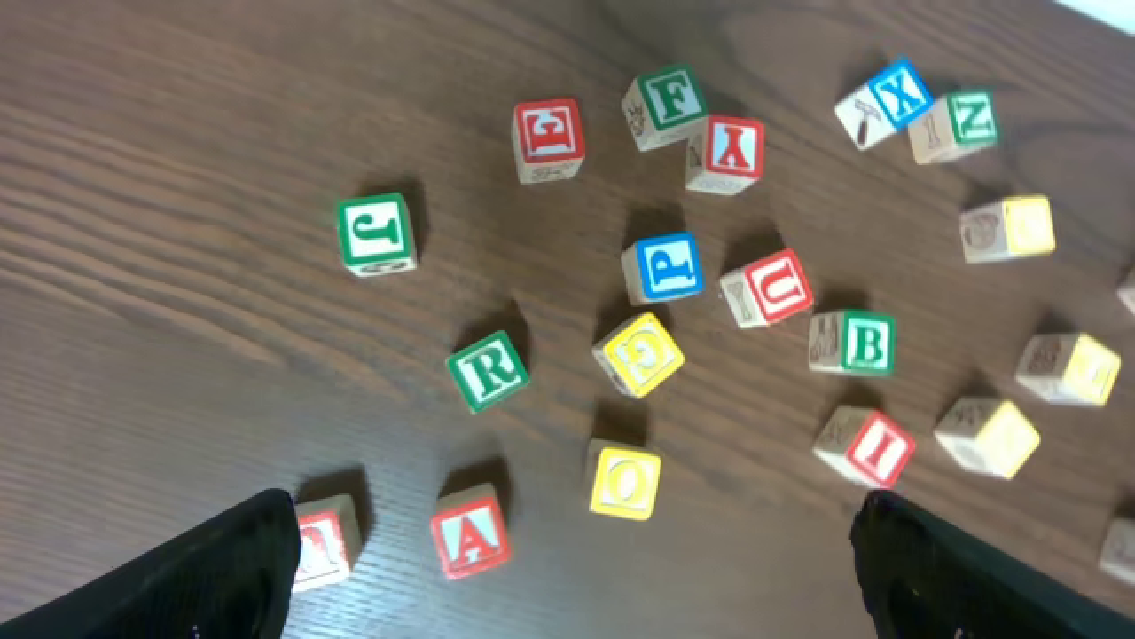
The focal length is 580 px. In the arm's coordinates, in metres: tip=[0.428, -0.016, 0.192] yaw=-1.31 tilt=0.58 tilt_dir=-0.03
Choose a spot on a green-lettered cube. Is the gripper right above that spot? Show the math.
Green-lettered cube: at (486, 366)
Going straight down, the gripper lands at: (496, 422)
Gap right in the image ≈ -0.006 m
Gap up in the image ≈ 0.028 m
Image right, in the arm's axes = (cos(yaw), sin(yaw)) = (cos(-1.31), sin(-1.31)) = (0.258, -0.966)
Image up, in the arm's axes = (-sin(yaw), cos(yaw)) = (0.966, 0.258)
Move = gap right × image right + gap up × image up = -0.006 × (0.258, -0.966) + 0.028 × (0.966, 0.258) = (0.025, 0.013) m
Target = tip + move = (0.428, -0.016) + (0.025, 0.013) = (0.453, -0.003) m
Length of the move = √(0.025² + 0.013²) = 0.028 m
Lined up (within 0.02 m)? 0.028 ≥ 0.02, so no
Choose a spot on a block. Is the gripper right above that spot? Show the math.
Block: at (664, 103)
Going straight down, the gripper lands at: (496, 422)
Gap right in the image ≈ 0.076 m
Gap up in the image ≈ 0.158 m
Image right, in the arm's axes = (cos(yaw), sin(yaw)) = (cos(-1.31), sin(-1.31)) = (0.258, -0.966)
Image up, in the arm's axes = (-sin(yaw), cos(yaw)) = (0.966, 0.258)
Move = gap right × image right + gap up × image up = 0.076 × (0.258, -0.966) + 0.158 × (0.966, 0.258) = (0.172, -0.033) m
Target = tip + move = (0.428, -0.016) + (0.172, -0.033) = (0.600, -0.049) m
Length of the move = √(0.172² + (-0.033)²) = 0.175 m
Lined up (within 0.02 m)? 0.175 ≥ 0.02, so no
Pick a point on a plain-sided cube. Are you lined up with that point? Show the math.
Plain-sided cube: at (1070, 366)
Going straight down, the gripper lands at: (496, 422)
Gap right in the image ≈ 0.307 m
Gap up in the image ≈ 0.032 m
Image right, in the arm's axes = (cos(yaw), sin(yaw)) = (cos(-1.31), sin(-1.31)) = (0.258, -0.966)
Image up, in the arm's axes = (-sin(yaw), cos(yaw)) = (0.966, 0.258)
Move = gap right × image right + gap up × image up = 0.307 × (0.258, -0.966) + 0.032 × (0.966, 0.258) = (0.110, -0.288) m
Target = tip + move = (0.428, -0.016) + (0.110, -0.288) = (0.538, -0.304) m
Length of the move = √(0.110² + (-0.288)²) = 0.308 m
Lined up (within 0.02 m)? 0.308 ≥ 0.02, so no
